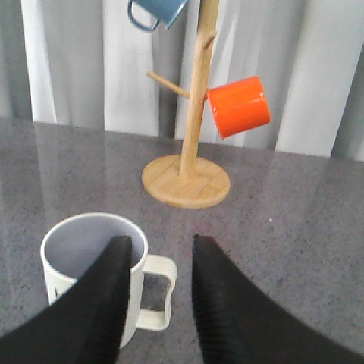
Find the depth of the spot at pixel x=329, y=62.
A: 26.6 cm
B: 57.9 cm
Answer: B
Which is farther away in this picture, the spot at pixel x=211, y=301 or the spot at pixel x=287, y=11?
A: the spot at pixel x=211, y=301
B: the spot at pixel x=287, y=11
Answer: B
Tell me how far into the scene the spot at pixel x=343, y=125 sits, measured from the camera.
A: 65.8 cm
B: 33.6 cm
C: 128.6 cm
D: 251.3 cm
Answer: A
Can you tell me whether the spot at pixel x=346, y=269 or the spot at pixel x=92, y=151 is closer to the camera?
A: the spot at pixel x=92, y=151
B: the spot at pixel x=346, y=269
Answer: B
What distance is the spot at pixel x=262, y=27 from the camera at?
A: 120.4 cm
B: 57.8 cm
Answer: B
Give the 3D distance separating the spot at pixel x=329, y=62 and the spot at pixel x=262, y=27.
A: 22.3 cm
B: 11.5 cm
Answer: B
